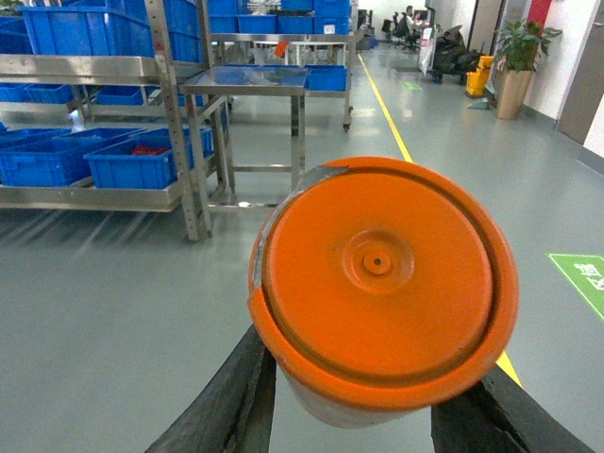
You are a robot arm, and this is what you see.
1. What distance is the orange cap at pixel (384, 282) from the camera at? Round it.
7 centimeters
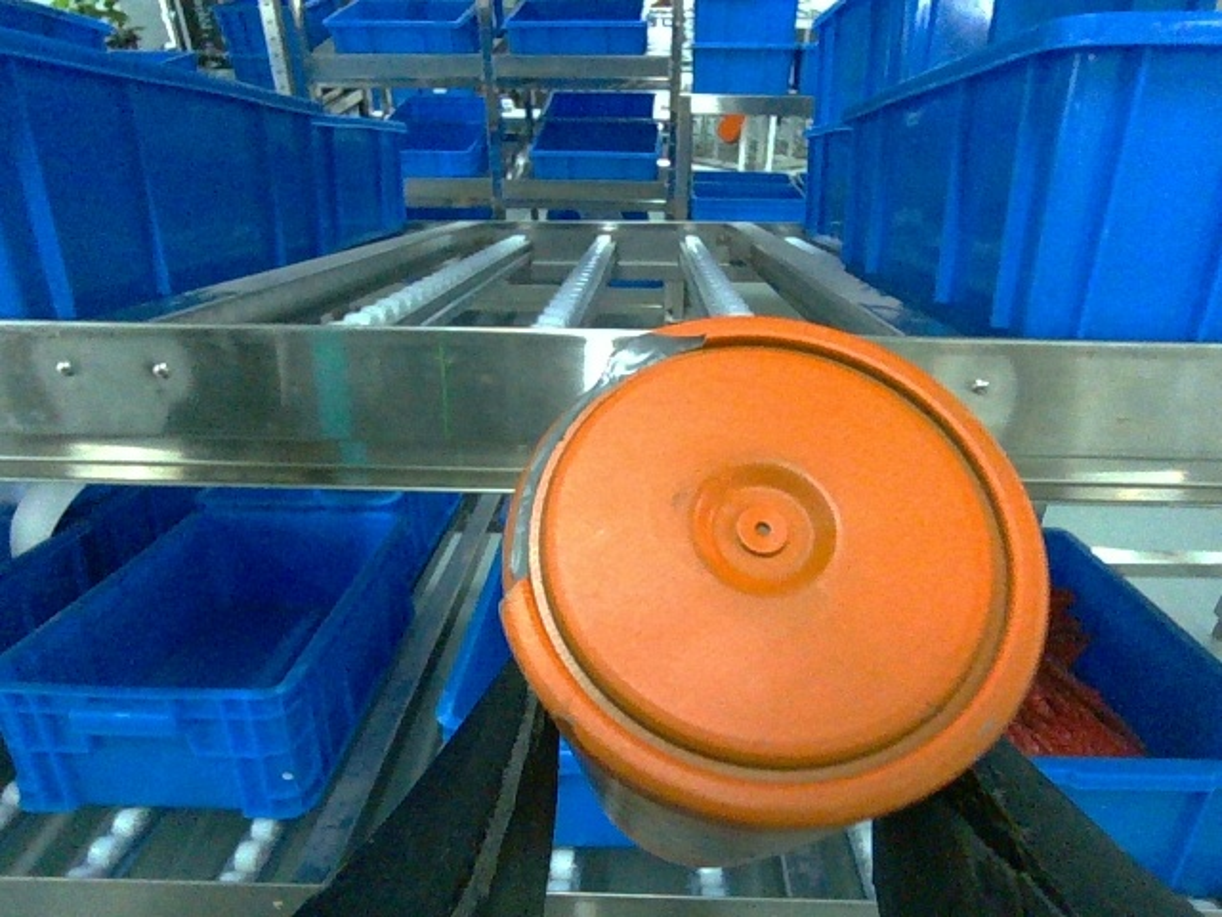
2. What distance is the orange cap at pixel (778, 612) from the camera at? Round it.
6 centimeters
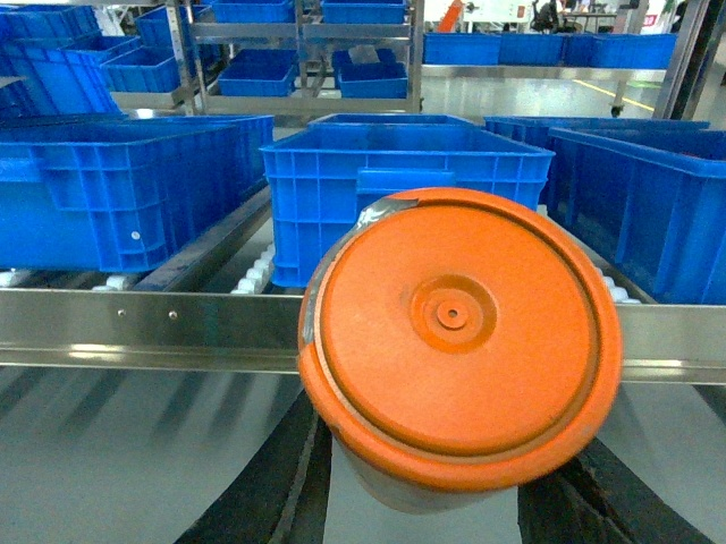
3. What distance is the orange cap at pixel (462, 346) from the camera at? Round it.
6 centimeters
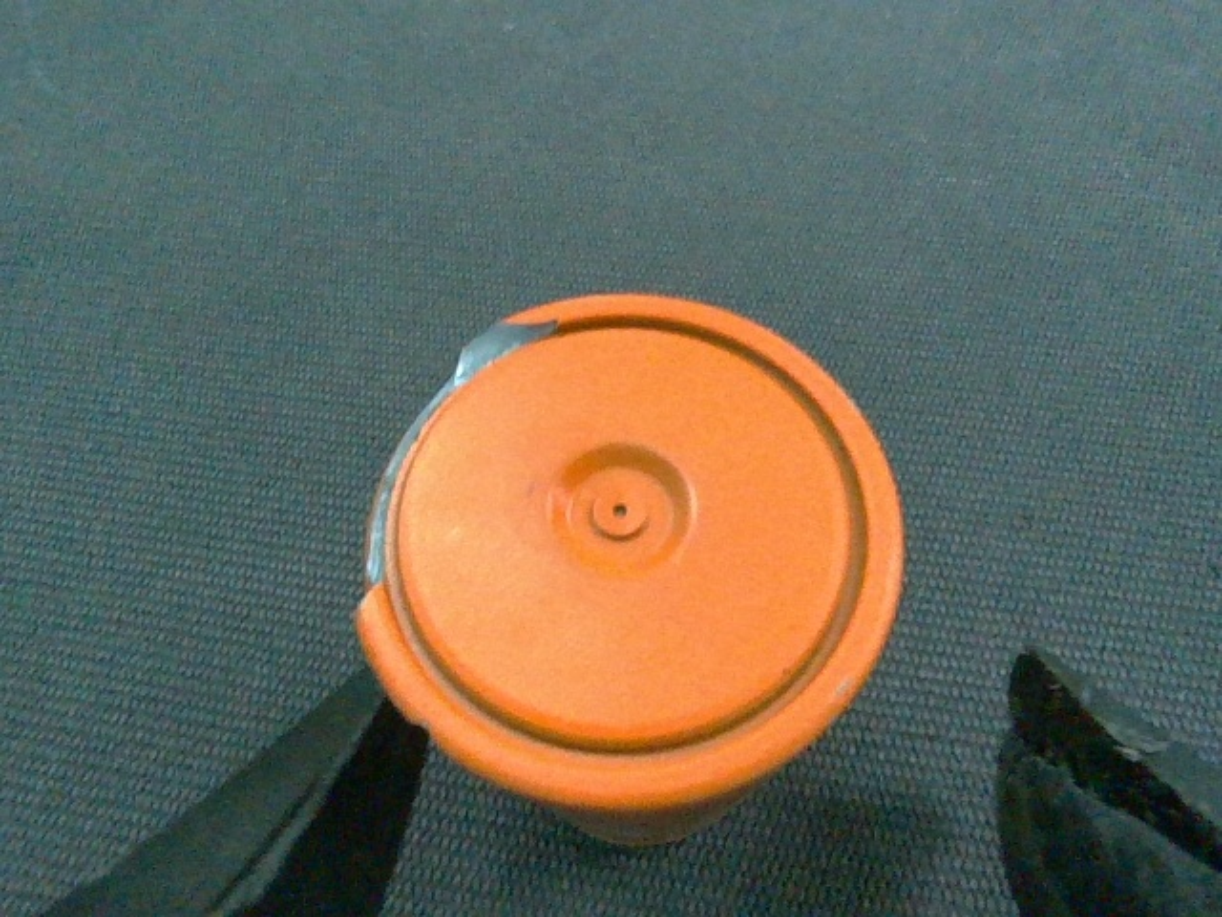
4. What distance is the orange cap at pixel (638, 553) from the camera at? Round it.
7 centimeters
